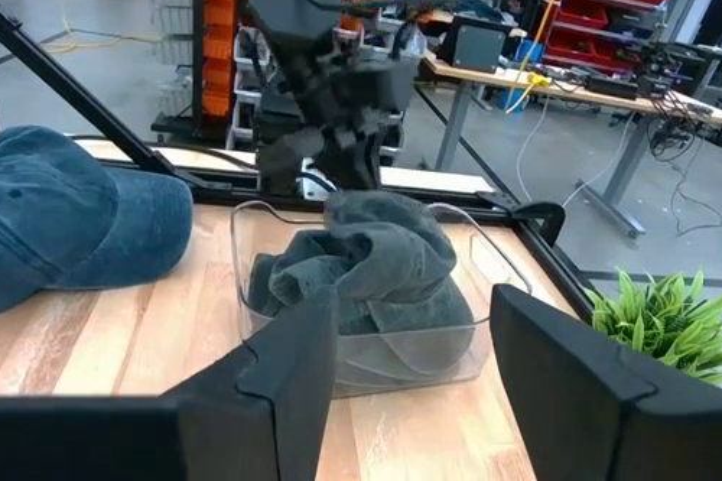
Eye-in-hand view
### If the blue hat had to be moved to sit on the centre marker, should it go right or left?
right

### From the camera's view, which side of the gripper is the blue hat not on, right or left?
right

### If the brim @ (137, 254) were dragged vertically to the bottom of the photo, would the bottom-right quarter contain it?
no

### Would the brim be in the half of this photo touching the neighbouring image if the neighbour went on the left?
yes

